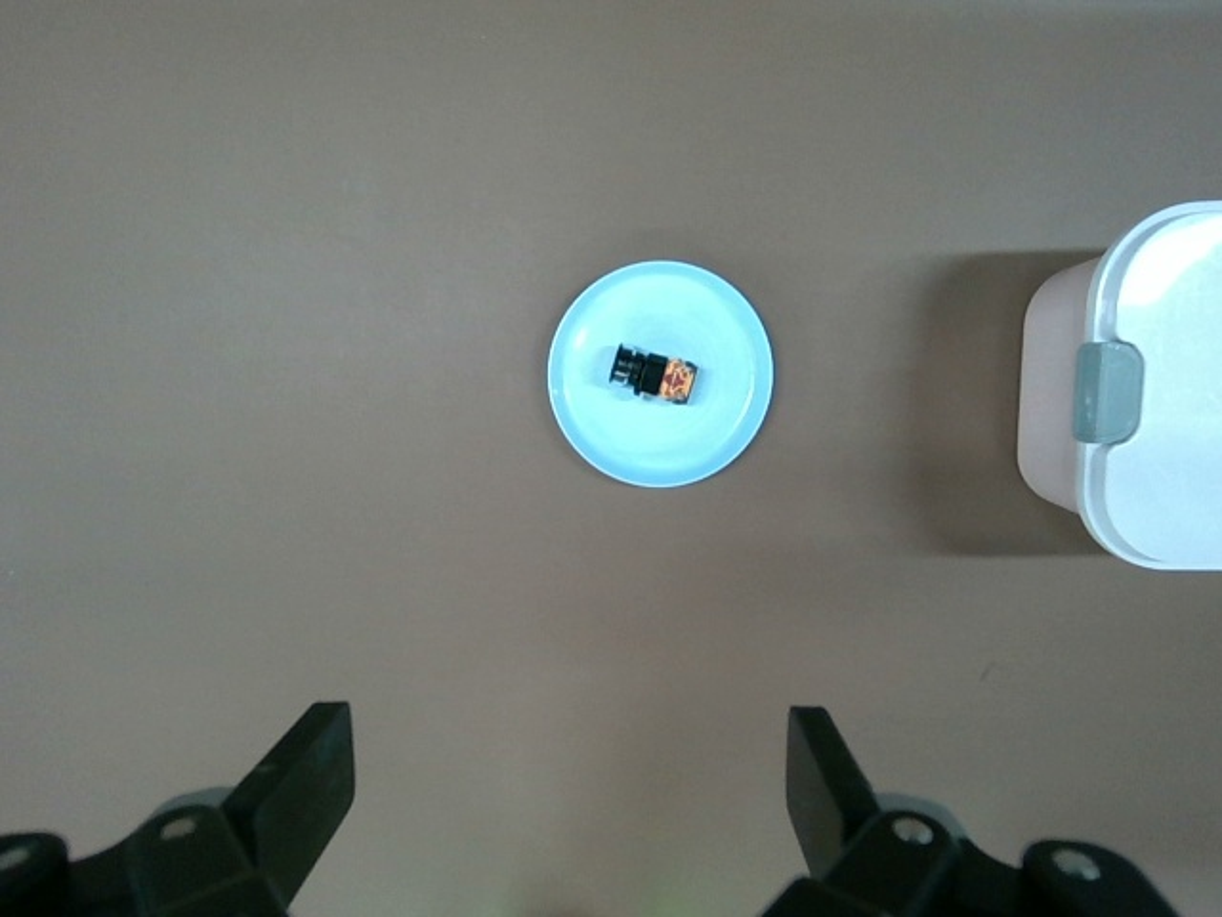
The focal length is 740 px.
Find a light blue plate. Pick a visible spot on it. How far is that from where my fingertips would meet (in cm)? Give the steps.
Where the fingertips would meet: pixel (570, 746), depth ~ 16.4 cm
Light blue plate: pixel (659, 306), depth ~ 61.5 cm
Forward = object depth - fingertip depth = 61.5 - 16.4 = 45.1 cm
Right of the fingertips ~ 4.6 cm
Down from the fingertips ~ -19.5 cm
Total distance = sqrt(forward**2 + right**2 + down**2) = sqrt(45.1**2 + 4.6**2 + (-19.5)**2) = 49.3 cm
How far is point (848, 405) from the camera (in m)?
0.630
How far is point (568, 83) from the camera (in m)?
0.598
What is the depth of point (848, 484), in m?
0.639
